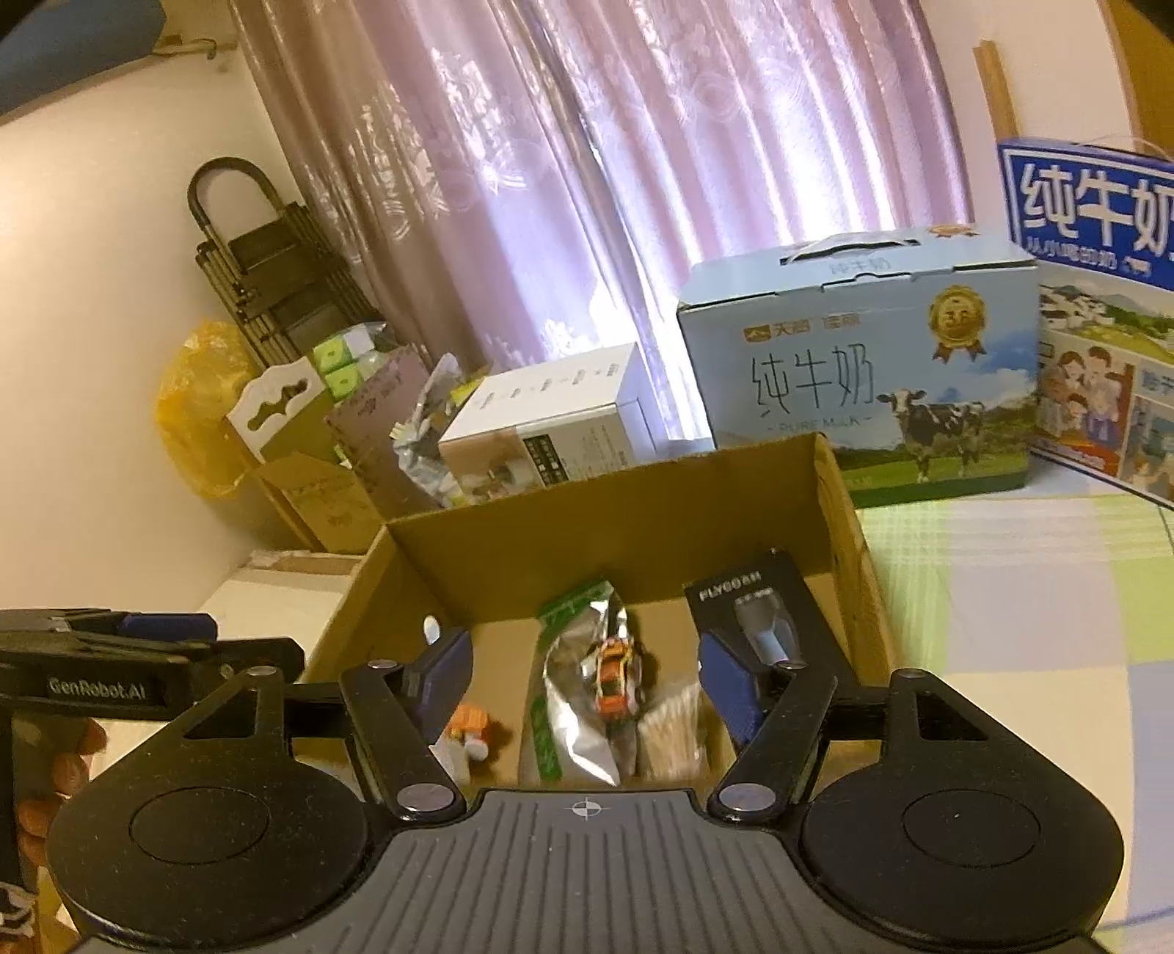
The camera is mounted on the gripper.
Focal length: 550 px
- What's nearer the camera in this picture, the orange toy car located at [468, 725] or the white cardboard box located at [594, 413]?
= orange toy car
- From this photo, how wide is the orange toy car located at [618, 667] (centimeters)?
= 2.9
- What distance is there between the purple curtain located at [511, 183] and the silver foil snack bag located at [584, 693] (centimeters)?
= 136.4
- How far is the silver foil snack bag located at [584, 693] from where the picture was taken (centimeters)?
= 34.2
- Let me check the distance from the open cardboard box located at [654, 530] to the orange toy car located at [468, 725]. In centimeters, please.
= 18.8
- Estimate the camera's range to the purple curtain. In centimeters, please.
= 126.7
